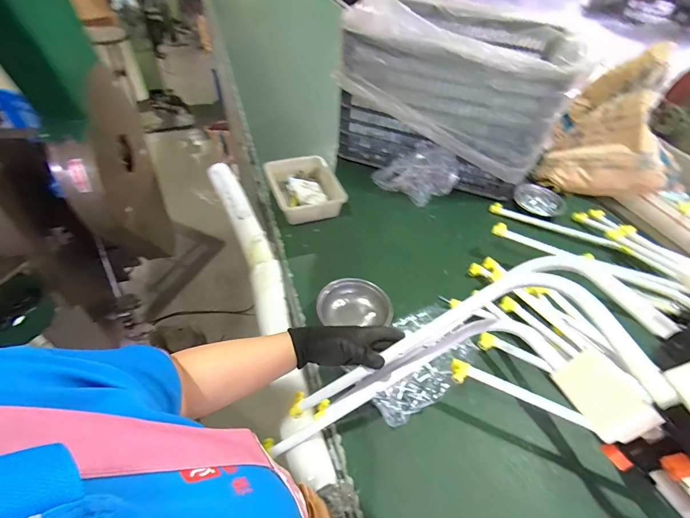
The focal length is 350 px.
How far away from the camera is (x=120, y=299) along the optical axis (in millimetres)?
1135

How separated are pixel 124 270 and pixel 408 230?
0.985m

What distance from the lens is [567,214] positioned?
1.025m

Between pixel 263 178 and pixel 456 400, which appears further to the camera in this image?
pixel 263 178

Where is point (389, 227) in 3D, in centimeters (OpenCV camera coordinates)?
(12.0, -8.4, 94.2)

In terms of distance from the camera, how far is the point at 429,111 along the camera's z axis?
3.222 feet

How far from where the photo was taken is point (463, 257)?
0.904 meters

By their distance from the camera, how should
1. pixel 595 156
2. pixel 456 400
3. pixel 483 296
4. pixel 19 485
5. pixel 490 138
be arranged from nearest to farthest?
pixel 19 485 < pixel 483 296 < pixel 456 400 < pixel 490 138 < pixel 595 156

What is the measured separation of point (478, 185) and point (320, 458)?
89.2 centimetres

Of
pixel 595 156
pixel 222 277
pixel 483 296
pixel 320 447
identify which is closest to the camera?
pixel 483 296

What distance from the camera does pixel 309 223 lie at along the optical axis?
959 millimetres

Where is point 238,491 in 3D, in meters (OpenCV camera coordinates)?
(-0.067, 0.146, 0.220)

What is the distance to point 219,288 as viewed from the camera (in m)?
1.846

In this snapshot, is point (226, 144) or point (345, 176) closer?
point (345, 176)

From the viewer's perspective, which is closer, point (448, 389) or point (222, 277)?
point (448, 389)

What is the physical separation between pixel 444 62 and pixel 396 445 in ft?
2.832

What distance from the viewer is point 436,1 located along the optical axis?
1.116m

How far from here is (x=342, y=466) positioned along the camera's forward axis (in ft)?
1.849

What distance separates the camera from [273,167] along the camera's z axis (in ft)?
3.425

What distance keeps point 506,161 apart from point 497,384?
639 mm

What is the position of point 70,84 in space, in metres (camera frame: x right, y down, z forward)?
(-0.640, -0.407, 0.812)

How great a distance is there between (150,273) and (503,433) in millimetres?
1811

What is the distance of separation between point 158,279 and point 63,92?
1.191 metres
